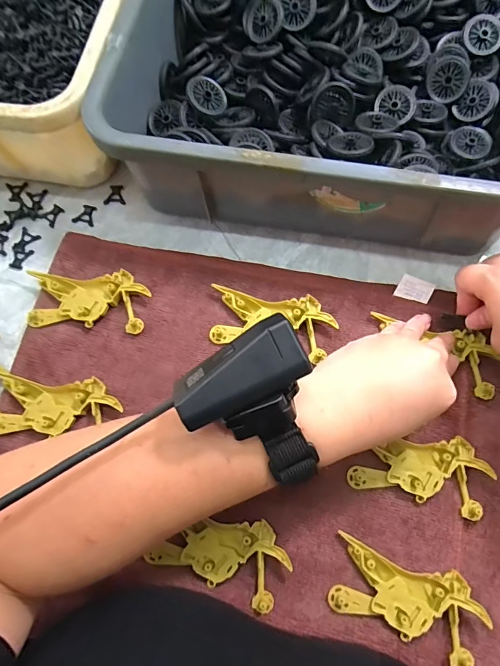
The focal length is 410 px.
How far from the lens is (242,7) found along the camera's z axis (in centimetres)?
41.0

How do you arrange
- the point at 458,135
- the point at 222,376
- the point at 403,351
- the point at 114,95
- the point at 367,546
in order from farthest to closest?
the point at 458,135
the point at 114,95
the point at 367,546
the point at 403,351
the point at 222,376

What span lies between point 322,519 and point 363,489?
0.124 feet

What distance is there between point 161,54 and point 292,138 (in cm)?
15.2

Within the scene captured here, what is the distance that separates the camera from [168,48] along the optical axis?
0.413m

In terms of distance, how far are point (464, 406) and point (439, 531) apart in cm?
9.7

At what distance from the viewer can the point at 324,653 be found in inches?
8.71

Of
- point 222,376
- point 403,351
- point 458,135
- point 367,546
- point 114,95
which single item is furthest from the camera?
point 458,135

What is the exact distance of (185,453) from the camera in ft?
0.710

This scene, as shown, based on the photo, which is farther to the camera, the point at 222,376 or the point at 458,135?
the point at 458,135

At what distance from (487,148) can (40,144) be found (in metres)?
0.395

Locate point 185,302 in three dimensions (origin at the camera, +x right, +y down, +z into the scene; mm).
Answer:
(-55, -26, 360)

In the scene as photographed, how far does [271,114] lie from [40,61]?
0.229 m

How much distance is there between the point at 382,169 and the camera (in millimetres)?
282

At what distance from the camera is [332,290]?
354 millimetres

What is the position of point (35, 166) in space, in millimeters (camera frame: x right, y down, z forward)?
(-192, -149, 388)

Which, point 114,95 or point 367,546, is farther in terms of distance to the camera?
point 114,95

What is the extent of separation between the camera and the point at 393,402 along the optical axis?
0.235 metres

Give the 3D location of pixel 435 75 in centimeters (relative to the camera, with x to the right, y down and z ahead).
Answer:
(17.6, -24.3, 39.1)

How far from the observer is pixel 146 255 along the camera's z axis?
1.237 feet

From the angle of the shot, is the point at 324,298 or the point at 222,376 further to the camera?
the point at 324,298

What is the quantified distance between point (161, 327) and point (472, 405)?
0.264 metres

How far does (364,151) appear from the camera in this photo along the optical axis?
1.132ft
